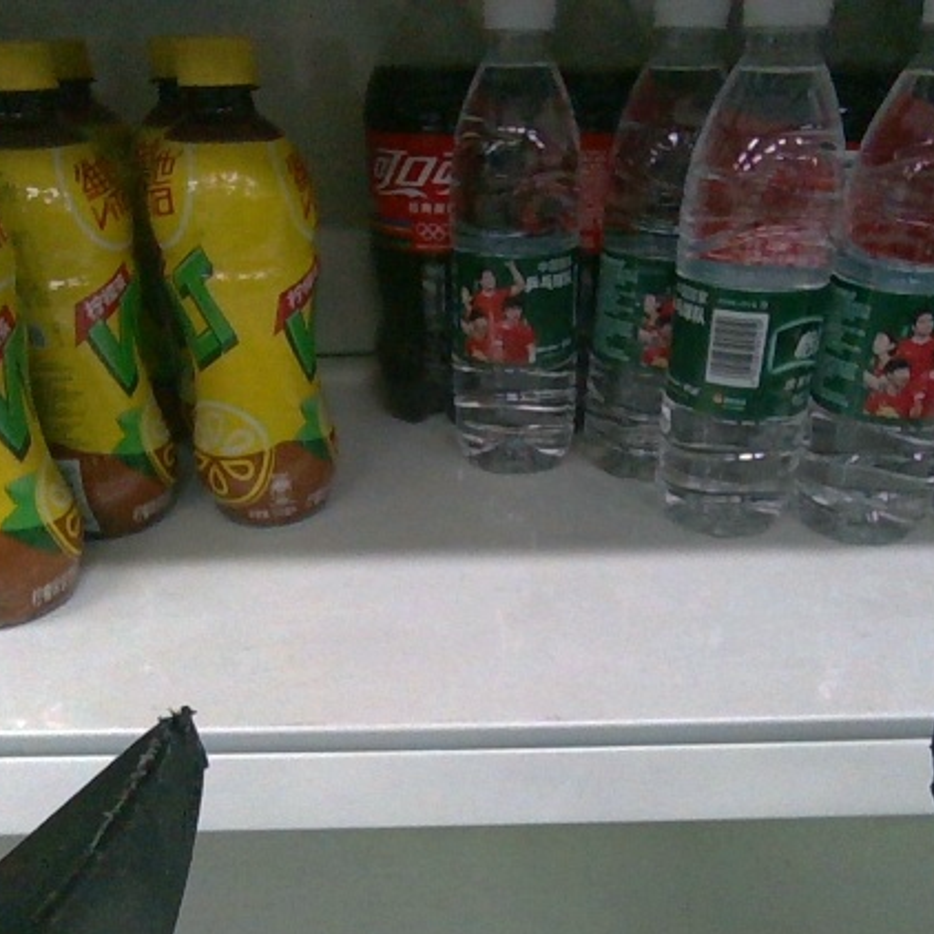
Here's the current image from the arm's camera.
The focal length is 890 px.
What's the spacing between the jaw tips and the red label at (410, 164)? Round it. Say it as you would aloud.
forty centimetres
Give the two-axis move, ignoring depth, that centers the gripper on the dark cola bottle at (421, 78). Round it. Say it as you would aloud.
left by four centimetres / up by five centimetres
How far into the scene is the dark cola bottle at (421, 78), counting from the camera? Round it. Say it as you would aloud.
forty-three centimetres
